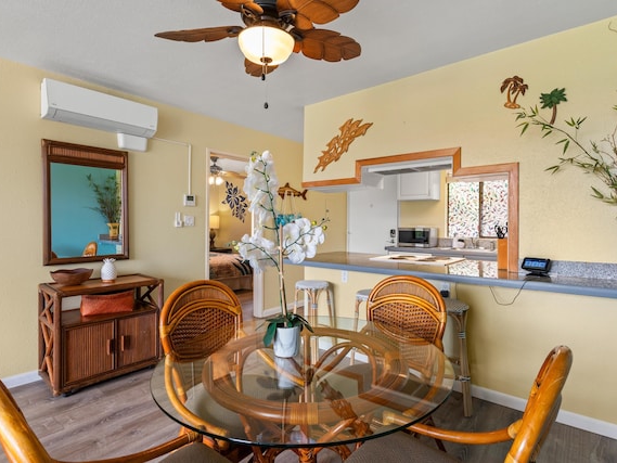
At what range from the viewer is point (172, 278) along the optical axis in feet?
11.7

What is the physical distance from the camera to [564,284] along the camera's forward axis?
6.40ft

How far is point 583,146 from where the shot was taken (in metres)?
2.12

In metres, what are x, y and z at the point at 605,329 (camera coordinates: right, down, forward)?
(1.73, 0.57, 1.97)

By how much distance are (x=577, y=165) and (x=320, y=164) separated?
2.07m

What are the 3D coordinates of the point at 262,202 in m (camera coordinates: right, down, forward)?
(-0.18, -0.12, 1.37)

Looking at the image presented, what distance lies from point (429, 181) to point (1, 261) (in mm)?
4751

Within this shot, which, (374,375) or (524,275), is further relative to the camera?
(524,275)

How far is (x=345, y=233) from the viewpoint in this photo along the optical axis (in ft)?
19.0

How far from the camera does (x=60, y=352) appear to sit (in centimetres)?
244

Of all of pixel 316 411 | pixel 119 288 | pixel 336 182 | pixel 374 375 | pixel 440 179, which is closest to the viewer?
pixel 316 411

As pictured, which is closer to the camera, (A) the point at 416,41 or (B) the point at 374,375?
(B) the point at 374,375

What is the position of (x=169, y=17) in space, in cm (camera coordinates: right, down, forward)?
(-80, -124, 202)

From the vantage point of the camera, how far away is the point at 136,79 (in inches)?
113

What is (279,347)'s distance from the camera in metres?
1.47

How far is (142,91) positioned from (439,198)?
4.07 meters

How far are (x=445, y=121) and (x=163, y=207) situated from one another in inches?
107

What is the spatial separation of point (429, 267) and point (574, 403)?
3.88 ft

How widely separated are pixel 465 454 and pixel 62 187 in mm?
3382

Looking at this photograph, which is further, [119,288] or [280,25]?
[119,288]

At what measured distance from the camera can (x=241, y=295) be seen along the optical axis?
19.5 ft

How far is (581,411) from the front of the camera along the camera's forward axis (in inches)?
80.6

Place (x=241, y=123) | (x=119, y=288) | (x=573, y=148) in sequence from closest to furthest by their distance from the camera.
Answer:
(x=573, y=148)
(x=119, y=288)
(x=241, y=123)
